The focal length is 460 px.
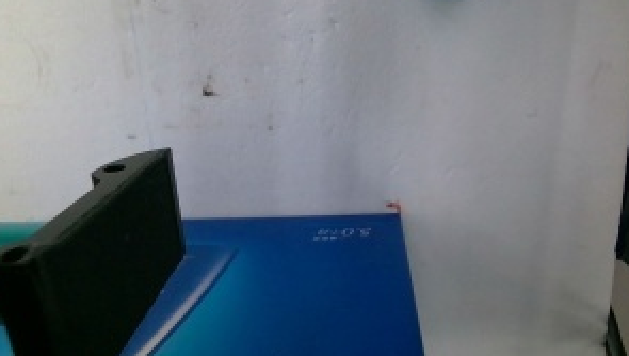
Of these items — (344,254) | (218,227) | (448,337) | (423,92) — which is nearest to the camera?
(344,254)

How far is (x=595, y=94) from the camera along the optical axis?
25.8cm

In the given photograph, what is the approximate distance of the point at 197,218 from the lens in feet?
1.009

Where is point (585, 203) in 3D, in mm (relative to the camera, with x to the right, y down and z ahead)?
(171, 16, 277)

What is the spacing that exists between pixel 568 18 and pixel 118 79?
268mm

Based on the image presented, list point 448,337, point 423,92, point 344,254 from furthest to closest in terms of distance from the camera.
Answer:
point 448,337 → point 423,92 → point 344,254

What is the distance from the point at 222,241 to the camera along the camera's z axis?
0.270m

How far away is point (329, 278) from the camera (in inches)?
8.71

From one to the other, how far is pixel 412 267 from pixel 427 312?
0.035 meters

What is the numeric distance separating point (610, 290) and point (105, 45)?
35.5cm

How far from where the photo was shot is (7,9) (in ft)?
0.923

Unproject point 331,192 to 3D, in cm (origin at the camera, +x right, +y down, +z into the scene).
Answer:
(1.1, 0.9, 29.3)

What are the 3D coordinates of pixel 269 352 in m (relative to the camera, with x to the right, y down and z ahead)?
(-0.016, 0.064, 0.173)

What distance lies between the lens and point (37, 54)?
0.943 ft

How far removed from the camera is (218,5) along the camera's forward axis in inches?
10.52

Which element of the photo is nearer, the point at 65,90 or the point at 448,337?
the point at 65,90

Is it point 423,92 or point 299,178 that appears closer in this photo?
point 423,92

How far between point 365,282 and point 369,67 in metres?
0.126

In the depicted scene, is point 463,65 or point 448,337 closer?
point 463,65

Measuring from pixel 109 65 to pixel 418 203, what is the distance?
0.676ft

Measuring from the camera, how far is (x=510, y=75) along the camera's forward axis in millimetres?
261

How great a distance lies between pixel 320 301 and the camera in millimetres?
203

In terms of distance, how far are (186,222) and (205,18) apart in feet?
0.415
